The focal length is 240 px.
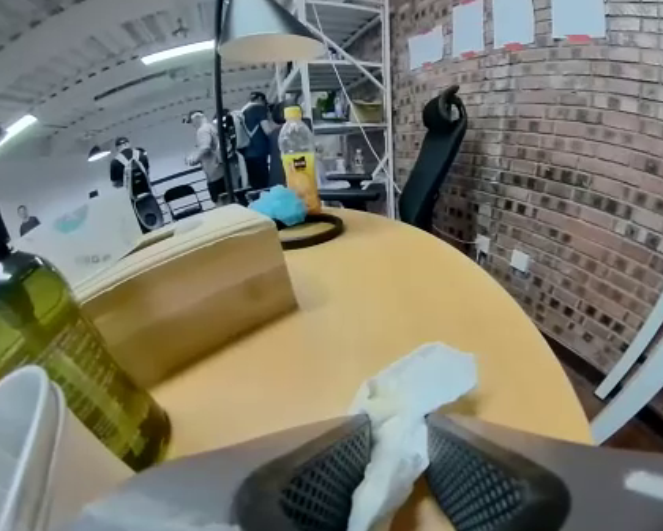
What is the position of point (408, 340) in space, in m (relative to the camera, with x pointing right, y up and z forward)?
(0.054, -0.054, 0.160)

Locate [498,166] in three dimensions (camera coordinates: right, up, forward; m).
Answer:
(0.761, 0.503, 0.933)

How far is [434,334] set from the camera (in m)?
0.159

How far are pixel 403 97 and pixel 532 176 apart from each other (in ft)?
3.619

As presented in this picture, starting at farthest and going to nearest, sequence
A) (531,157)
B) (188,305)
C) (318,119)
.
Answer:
(318,119), (531,157), (188,305)

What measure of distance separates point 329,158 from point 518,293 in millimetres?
1579

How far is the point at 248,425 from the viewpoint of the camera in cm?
12.1

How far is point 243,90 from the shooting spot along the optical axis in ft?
11.294

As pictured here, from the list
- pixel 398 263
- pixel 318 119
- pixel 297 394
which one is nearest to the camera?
pixel 297 394

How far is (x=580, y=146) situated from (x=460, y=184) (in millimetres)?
672

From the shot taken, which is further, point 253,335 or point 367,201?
point 367,201

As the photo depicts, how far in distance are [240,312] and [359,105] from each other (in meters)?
1.790

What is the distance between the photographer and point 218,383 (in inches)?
5.99

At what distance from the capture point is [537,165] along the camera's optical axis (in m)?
0.738

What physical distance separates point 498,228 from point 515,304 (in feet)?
3.592

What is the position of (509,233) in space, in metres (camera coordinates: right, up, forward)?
(0.845, 0.183, 0.956)

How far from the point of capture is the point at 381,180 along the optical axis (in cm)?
187.4

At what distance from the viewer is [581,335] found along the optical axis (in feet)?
2.094

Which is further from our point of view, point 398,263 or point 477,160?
point 477,160

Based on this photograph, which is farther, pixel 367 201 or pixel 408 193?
pixel 408 193

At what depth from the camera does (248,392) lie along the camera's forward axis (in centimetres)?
14.3

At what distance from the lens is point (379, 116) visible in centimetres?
159.7

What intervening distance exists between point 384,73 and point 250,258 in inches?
76.43
